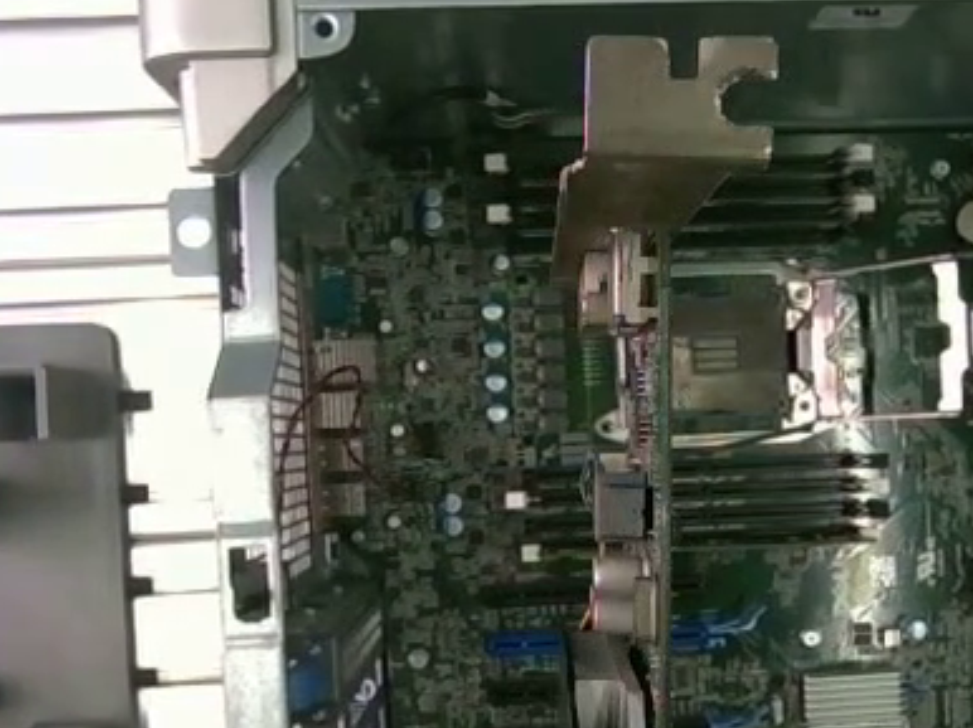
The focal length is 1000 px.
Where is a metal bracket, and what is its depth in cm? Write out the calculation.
Pixel: (215, 21)
Opposite edges: (145, 59), (296, 50)
Size in the image = √((296 − 145)² + (59 − 50)²) = 151 px
Physical size ≈ 4.0 cm
Depth = focal length × physical size ÷ size in the image = 1000 × 4.0 ÷ 151 = 26.5 cm
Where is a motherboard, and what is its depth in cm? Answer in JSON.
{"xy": [855, 356], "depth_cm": 41.3}
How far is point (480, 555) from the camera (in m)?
0.41
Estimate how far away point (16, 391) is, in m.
0.39
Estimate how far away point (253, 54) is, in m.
0.26
